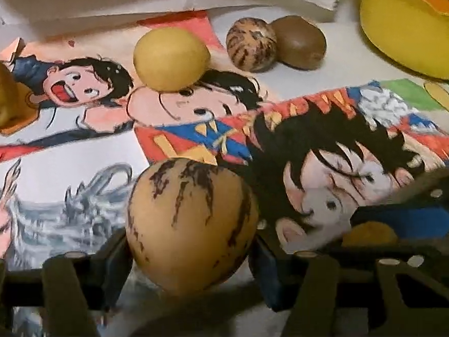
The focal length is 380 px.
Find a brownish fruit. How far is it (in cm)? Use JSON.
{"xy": [302, 43], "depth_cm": 34.8}
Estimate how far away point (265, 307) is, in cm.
18.0
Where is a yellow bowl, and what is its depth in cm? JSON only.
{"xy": [442, 45], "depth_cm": 34.0}
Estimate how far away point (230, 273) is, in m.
0.13
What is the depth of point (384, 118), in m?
0.32
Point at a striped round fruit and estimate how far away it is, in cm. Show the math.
Location: (191, 212)
Endpoints: (172, 294), (205, 164)
Size in the image = √((205 − 172)² + (294 − 164)²) = 134 px
Actual size ≈ 4.9 cm
Distance = focal length × actual size ÷ size in the image = 380 × 4.9 ÷ 134 = 13.9 cm
